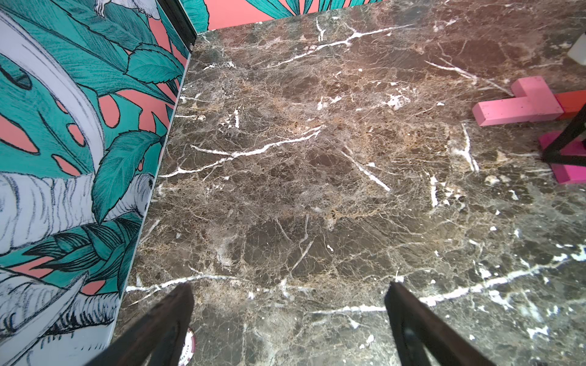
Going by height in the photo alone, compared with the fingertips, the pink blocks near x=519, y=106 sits higher.
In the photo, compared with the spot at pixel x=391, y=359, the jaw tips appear higher.
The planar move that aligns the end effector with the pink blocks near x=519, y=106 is 31.1 centimeters right and 4.4 centimeters up.
